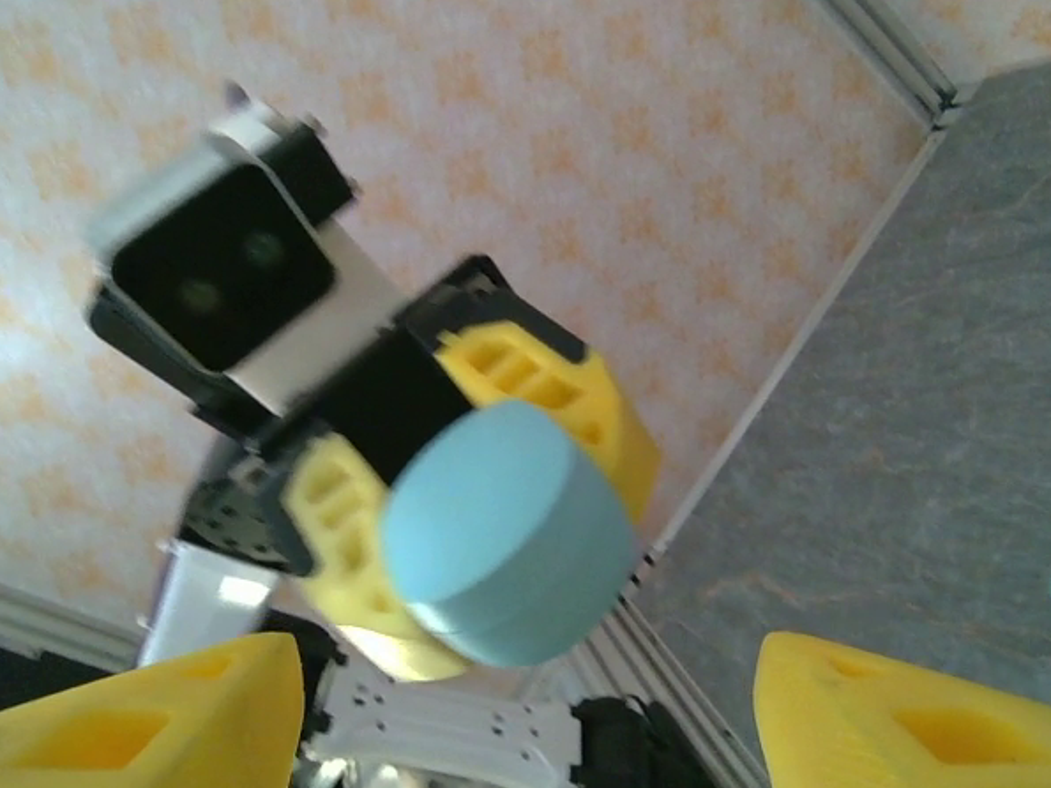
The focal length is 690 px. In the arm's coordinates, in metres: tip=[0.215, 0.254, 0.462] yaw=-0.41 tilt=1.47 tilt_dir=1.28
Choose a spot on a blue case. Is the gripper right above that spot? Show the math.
Blue case: at (513, 536)
Going straight down, the gripper lands: below the image
Error right in the image ≈ 0.003 m
Error up in the image ≈ 0.019 m
Image right, in the arm's axes = (cos(yaw), sin(yaw)) = (cos(-0.41), sin(-0.41)) = (0.917, -0.399)
Image up, in the arm's axes = (-sin(yaw), cos(yaw)) = (0.399, 0.917)
Move = error right · image right + error up · image up = 0.003 · (0.917, -0.399) + 0.019 · (0.399, 0.917) = (0.010, 0.016) m
New position = tip + move = (0.215, 0.254) + (0.010, 0.016) = (0.225, 0.270) m
Distance to move = √(0.010² + 0.016²) = 0.019 m
Lined up (within 0.02 m)? 0.019 < 0.02, so yes
